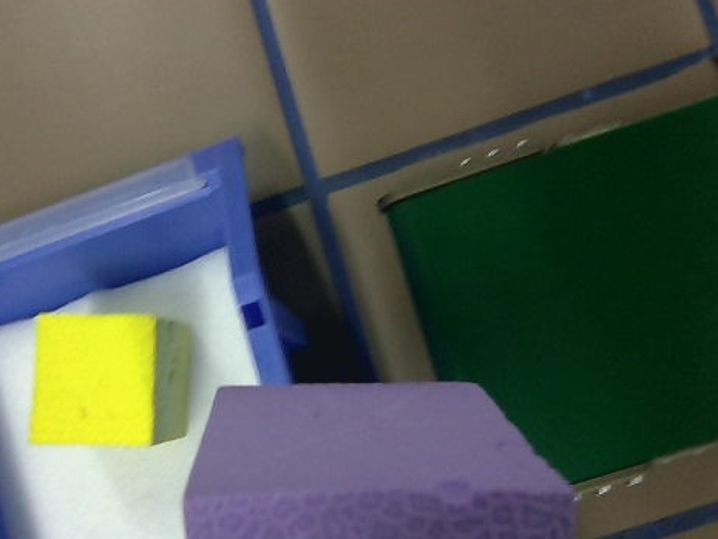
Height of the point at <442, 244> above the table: 70mm
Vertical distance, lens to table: 413mm
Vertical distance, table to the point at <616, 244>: 69mm
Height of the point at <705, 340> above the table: 70mm
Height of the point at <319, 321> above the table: 0mm
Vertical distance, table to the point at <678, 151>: 70mm
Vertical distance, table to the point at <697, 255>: 70mm
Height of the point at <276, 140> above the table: 0mm
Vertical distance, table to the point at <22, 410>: 34mm
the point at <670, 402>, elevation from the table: 71mm
